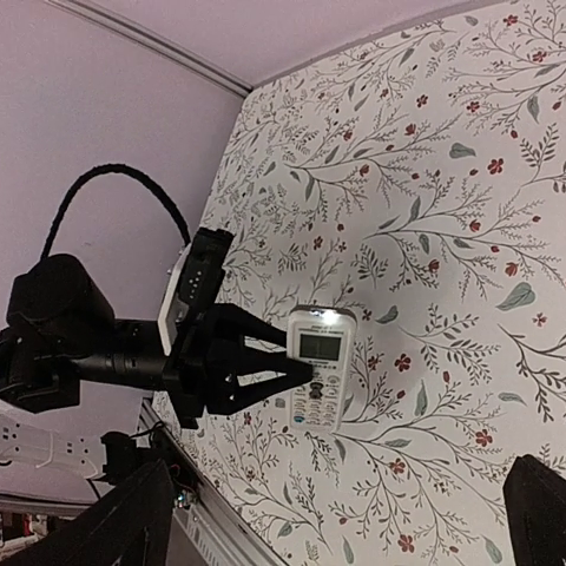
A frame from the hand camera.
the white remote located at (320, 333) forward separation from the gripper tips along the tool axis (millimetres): 180
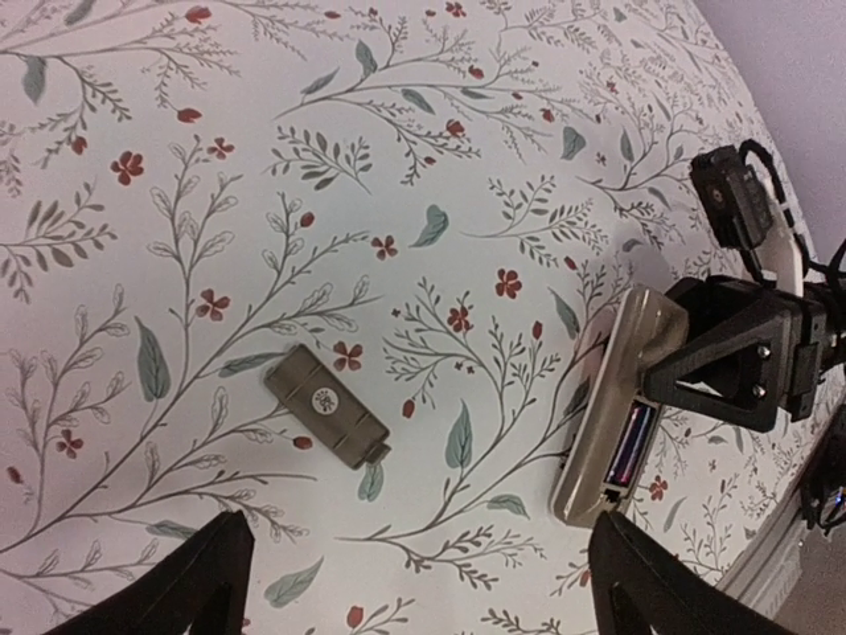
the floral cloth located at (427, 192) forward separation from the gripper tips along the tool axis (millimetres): 169
